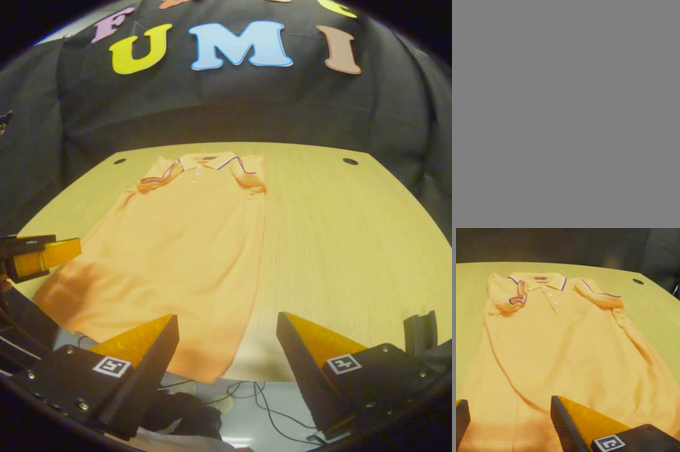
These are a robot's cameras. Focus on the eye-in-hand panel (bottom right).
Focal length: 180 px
(1) From the camera, how far is the spot at (545,234)?
Solution: Close to 63 centimetres.
(2) Say which is nearer to the lens: the spot at (515,233) or the orange polo shirt at (552,361).
Solution: That's the orange polo shirt at (552,361).
(3) Estimate the distance that separates the spot at (481,407) and the orange polo shirt at (552,361).
Solution: Close to 14 centimetres.
(4) How far is the spot at (515,233) located from the spot at (456,239)?
Solution: About 26 centimetres apart.
